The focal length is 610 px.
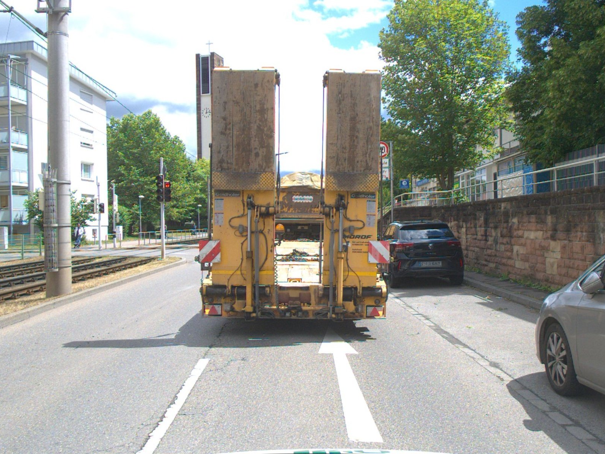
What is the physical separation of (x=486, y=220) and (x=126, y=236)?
4601 cm

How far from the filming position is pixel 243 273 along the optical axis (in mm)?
8278

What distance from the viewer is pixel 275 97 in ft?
26.5

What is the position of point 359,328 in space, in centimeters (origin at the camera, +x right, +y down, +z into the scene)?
(83, 142, 897)

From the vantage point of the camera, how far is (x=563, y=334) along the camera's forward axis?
18.0ft

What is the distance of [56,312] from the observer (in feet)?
34.4

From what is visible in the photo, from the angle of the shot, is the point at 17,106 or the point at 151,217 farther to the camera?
the point at 151,217

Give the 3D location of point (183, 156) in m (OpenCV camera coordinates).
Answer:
(-13.04, -7.30, 66.90)

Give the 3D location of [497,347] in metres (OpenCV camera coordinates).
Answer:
(2.41, 1.42, 7.52)

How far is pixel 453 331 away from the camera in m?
8.89

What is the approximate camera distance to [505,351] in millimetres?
7393

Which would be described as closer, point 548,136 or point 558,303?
point 558,303

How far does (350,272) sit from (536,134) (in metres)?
13.1

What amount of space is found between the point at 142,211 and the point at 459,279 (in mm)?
54073

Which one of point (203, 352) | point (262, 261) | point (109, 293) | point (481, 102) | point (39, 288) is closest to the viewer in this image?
point (203, 352)

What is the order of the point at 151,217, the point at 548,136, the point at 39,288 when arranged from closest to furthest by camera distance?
the point at 39,288
the point at 548,136
the point at 151,217

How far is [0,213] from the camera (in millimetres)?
43039

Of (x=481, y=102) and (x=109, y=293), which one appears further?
(x=481, y=102)

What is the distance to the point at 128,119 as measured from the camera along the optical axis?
2540 inches

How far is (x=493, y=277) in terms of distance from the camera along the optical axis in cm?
1484

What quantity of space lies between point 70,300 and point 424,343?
7.01 meters

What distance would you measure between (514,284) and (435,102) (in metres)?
11.7

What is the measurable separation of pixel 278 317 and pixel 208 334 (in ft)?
3.37
